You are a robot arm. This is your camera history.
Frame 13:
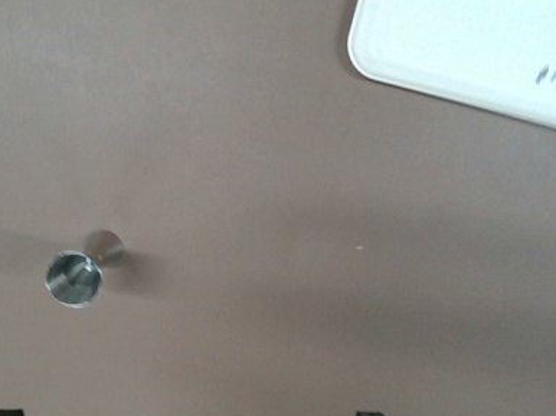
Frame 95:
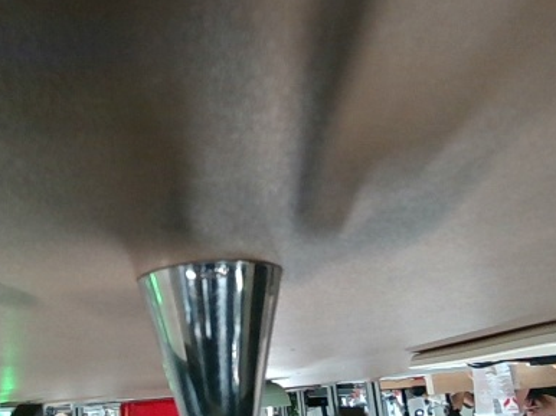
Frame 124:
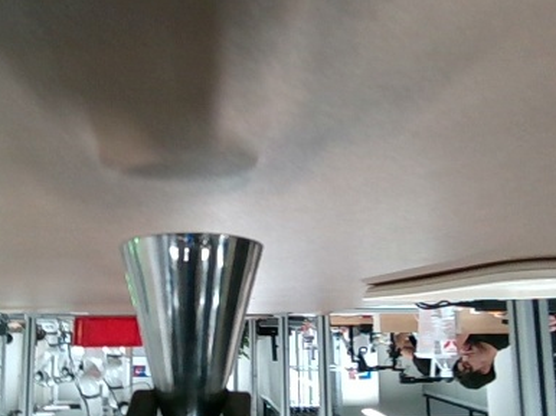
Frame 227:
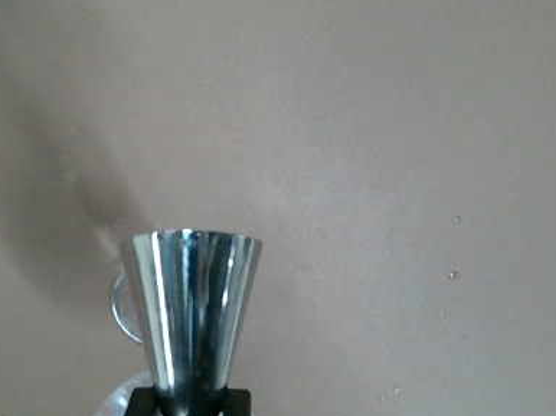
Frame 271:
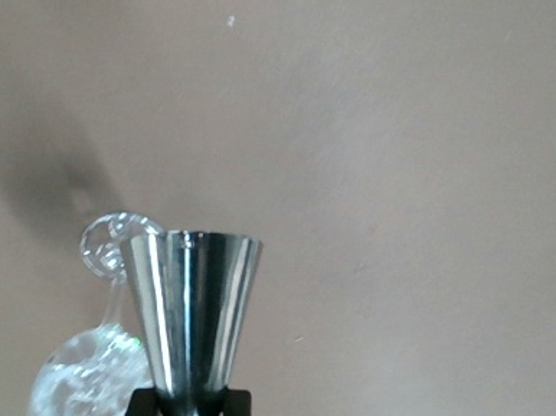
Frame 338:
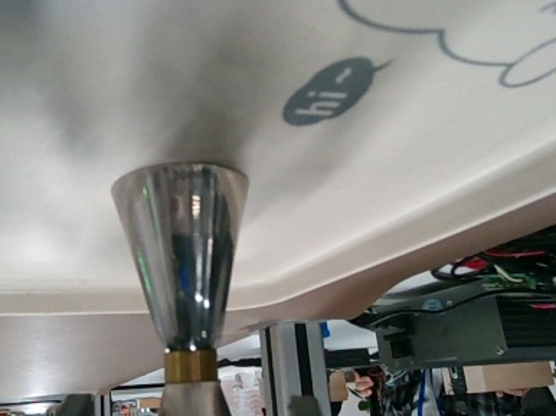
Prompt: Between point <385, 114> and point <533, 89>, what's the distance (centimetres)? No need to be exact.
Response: 3 cm

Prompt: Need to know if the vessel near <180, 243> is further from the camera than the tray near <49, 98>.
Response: Yes

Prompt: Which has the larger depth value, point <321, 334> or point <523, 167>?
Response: Point <321, 334>

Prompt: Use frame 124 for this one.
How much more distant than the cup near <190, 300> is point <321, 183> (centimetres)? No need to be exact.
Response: 4 cm

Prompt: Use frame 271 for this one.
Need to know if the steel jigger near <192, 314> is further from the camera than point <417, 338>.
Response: No

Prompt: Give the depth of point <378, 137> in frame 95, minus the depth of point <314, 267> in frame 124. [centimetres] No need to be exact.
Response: -33 cm

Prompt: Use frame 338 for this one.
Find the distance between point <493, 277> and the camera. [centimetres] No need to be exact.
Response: 35 cm

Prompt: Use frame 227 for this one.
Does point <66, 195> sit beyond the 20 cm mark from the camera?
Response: Yes

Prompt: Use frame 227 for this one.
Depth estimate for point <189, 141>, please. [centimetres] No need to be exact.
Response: 32 cm

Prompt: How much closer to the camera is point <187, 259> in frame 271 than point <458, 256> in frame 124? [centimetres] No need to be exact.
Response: 23 cm

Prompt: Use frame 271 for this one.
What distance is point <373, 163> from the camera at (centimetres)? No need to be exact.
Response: 40 cm

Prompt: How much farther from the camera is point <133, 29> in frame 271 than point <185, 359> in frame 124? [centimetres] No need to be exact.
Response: 19 cm

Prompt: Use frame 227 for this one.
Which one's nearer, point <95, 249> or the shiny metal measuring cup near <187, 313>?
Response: The shiny metal measuring cup near <187, 313>

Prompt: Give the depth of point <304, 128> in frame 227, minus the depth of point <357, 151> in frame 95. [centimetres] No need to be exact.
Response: 24 cm

